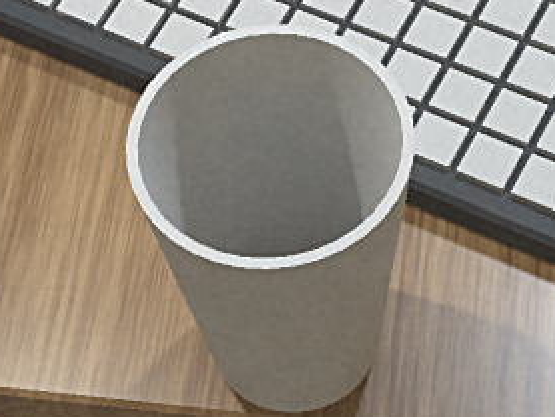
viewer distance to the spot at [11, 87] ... 24.8 in
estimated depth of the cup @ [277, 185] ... 21.6 in
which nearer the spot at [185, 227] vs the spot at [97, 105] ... the spot at [185, 227]
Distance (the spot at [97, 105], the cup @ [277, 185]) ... 4.0 in
